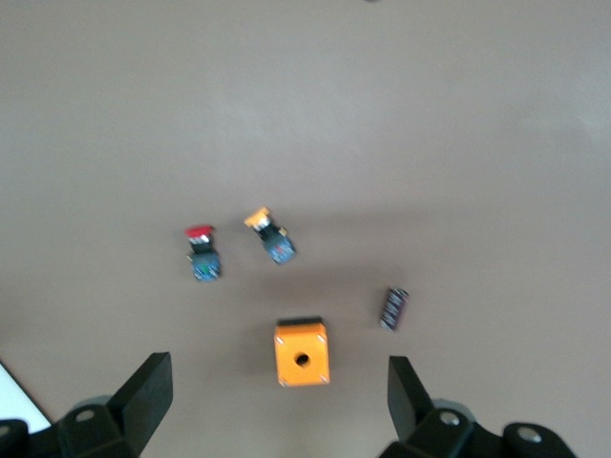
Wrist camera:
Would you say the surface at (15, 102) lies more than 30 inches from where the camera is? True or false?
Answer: false
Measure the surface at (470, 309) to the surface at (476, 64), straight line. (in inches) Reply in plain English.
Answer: They're about 15 inches apart.
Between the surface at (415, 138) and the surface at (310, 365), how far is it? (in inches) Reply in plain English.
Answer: Roughly 14 inches in a straight line.
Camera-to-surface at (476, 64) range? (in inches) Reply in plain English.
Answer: Roughly 21 inches.
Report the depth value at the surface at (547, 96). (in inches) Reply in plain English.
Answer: Approximately 21 inches.
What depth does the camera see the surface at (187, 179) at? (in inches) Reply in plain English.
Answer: Its depth is about 21 inches.
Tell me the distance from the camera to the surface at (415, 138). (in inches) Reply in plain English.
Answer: 21 inches, roughly.
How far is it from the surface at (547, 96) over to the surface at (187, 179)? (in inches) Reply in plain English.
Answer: Somewhere around 21 inches.
